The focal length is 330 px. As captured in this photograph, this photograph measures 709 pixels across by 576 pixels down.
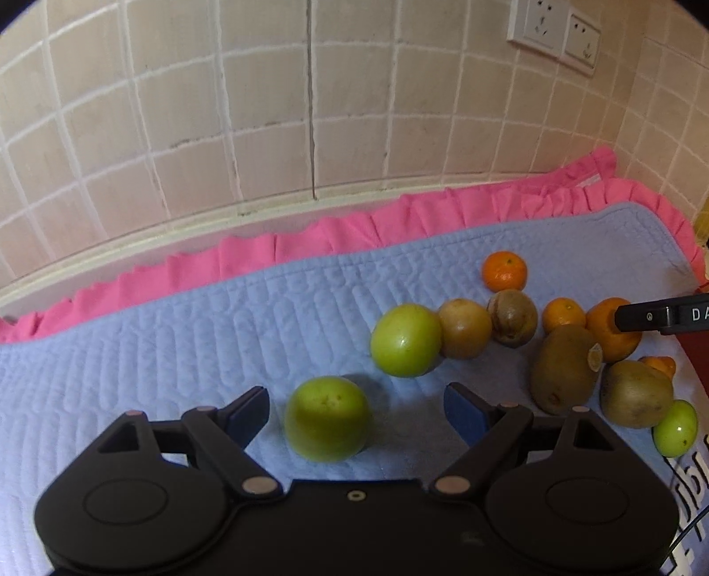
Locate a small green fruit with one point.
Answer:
(675, 429)

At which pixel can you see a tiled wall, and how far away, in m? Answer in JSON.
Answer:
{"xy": [221, 110], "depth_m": 0.222}

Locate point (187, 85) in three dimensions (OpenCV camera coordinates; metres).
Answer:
(-0.134, -0.179, 0.192)

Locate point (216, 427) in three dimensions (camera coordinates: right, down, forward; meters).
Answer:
(-0.039, 0.033, 0.083)

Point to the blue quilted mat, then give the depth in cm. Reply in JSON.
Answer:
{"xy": [177, 336], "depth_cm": 21.8}

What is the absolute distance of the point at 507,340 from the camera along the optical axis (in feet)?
0.745

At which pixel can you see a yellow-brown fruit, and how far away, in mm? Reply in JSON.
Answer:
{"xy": [465, 328], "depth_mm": 210}

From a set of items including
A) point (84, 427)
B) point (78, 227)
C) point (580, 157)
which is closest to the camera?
point (84, 427)

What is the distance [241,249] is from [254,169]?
78mm

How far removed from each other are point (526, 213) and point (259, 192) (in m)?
0.305

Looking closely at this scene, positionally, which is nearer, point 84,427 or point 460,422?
point 460,422

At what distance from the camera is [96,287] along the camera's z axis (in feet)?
0.792

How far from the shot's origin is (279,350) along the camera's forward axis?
223mm

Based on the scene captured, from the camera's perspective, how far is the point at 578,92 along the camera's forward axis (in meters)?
0.293

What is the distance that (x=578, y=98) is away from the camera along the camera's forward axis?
0.985 feet

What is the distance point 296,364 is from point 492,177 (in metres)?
0.333

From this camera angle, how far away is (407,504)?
56 mm

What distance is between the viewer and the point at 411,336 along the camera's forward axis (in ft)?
0.639

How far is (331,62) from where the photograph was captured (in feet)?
0.722

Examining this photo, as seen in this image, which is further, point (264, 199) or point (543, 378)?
point (264, 199)

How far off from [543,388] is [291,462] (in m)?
0.166
